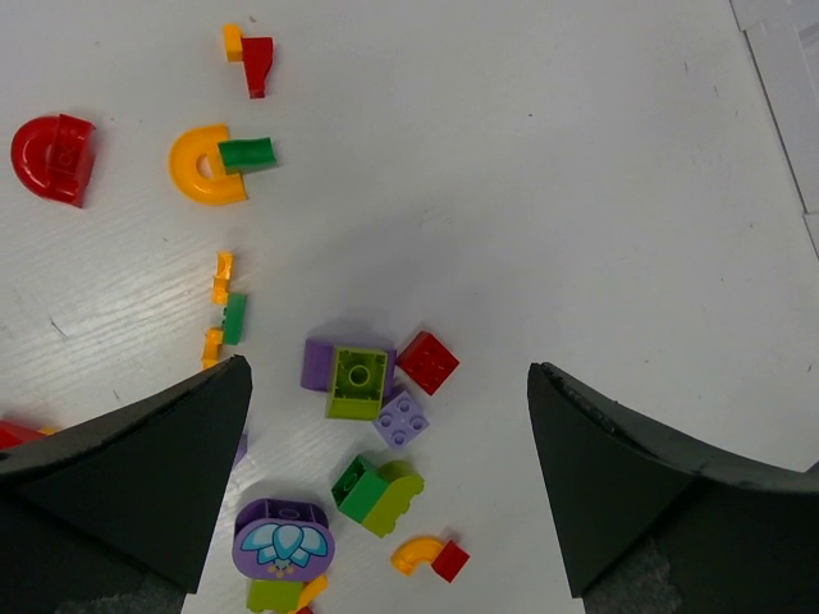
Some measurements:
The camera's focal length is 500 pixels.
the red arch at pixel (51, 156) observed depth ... 27.6 cm
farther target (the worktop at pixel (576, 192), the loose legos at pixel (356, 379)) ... the worktop
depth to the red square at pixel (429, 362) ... 34.5 cm
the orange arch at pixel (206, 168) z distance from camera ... 31.1 cm
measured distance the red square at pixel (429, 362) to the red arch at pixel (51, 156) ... 25.5 cm
